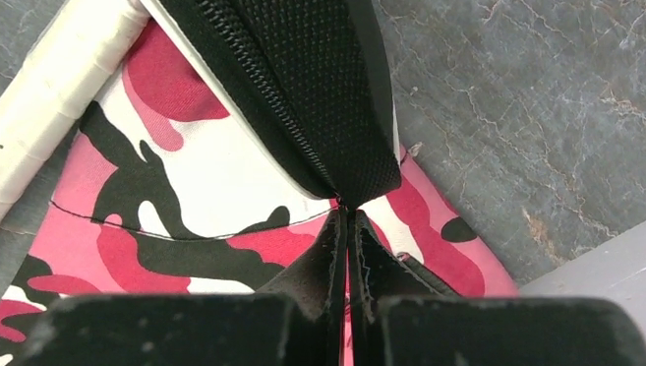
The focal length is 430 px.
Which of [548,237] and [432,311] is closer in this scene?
[432,311]

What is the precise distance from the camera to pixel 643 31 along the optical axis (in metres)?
0.218

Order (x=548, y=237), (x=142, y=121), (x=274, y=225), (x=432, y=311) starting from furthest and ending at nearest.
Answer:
(x=548, y=237)
(x=274, y=225)
(x=142, y=121)
(x=432, y=311)

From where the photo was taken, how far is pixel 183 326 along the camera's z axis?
3.4 cm

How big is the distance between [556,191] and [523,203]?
0.077 ft

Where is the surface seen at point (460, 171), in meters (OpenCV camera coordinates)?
(0.081, -0.007, 0.245)

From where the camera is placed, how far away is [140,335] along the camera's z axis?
3.4 centimetres

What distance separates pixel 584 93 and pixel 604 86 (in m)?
0.013

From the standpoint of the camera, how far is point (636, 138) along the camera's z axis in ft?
0.834

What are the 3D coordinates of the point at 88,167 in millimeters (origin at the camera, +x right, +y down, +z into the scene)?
(-105, -7, 197)

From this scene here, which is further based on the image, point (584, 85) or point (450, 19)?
point (584, 85)

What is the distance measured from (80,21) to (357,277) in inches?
5.68

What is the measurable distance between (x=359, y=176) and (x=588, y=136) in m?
0.193

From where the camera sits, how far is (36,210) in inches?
8.40

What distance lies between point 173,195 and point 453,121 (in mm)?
148

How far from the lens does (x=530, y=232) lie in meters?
0.279

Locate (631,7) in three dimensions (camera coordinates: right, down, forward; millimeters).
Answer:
(165, -93, 210)

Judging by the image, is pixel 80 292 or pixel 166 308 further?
pixel 80 292

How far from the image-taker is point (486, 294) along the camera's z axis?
269 millimetres

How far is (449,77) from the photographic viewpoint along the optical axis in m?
0.215

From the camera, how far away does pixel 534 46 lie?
0.700 feet

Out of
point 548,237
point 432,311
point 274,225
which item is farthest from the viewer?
point 548,237
